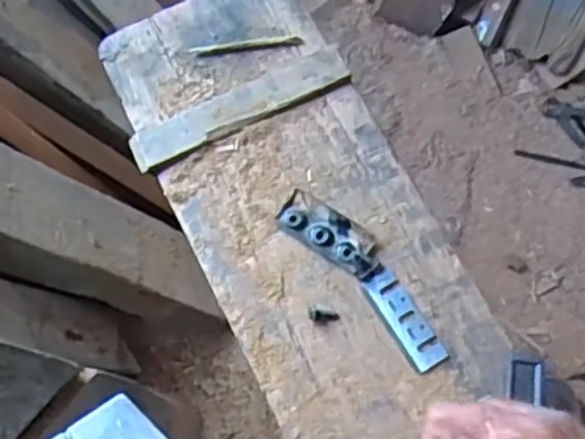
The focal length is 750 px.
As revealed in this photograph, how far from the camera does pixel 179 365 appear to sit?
43.39 inches

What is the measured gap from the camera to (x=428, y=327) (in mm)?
581

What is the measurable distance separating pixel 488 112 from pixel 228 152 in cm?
74.7

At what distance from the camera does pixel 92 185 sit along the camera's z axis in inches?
38.40

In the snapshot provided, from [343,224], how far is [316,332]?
0.090m

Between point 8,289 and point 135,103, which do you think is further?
point 8,289

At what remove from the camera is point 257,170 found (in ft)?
2.088

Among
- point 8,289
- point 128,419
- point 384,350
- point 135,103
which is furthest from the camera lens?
point 8,289

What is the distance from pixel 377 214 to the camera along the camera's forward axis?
617 millimetres

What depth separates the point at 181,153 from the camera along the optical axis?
0.640m

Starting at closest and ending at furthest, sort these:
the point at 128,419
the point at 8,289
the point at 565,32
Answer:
the point at 128,419 < the point at 8,289 < the point at 565,32

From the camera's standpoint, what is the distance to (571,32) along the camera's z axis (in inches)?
47.61

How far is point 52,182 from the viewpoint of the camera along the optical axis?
88.8 cm

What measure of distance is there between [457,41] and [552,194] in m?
0.301

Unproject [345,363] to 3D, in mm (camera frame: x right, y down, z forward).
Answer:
(41, 110, 578)

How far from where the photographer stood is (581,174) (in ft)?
4.146

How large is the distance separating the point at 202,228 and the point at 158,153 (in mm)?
77

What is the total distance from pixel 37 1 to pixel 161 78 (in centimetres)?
37.7

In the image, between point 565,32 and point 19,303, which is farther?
point 565,32

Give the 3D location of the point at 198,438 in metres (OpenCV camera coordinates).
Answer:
(-0.134, 0.312, 1.071)

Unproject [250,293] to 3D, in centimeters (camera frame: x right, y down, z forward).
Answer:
(-3.3, 5.9, 60.0)

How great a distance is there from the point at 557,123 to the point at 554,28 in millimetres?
156

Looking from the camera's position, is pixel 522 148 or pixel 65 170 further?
pixel 522 148
